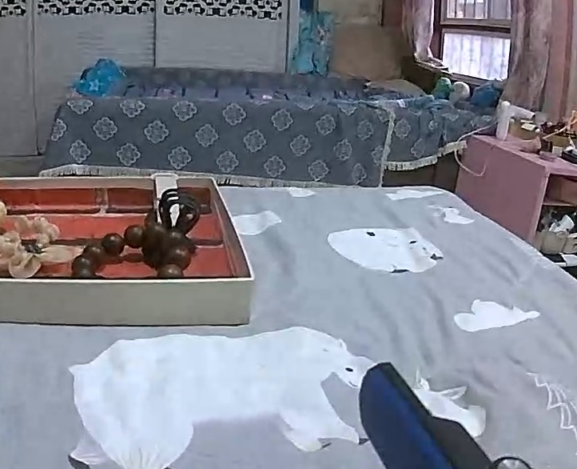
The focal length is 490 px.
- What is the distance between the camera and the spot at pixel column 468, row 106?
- 281.8 centimeters
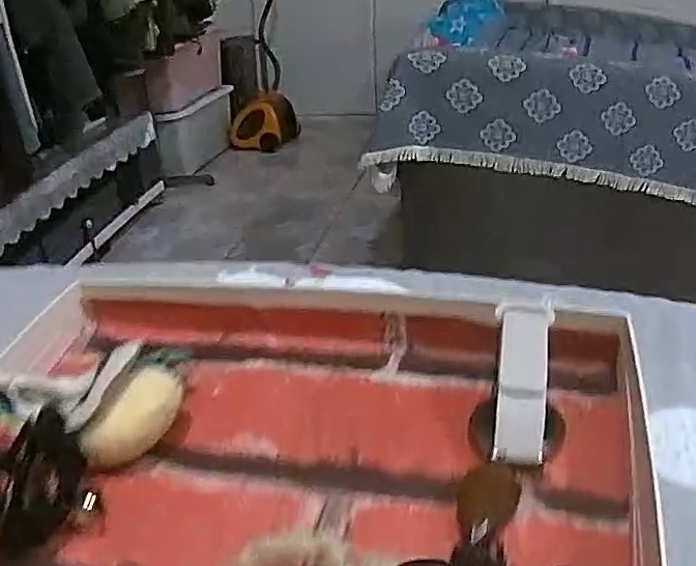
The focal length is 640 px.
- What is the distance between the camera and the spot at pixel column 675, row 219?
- 141.6 centimeters
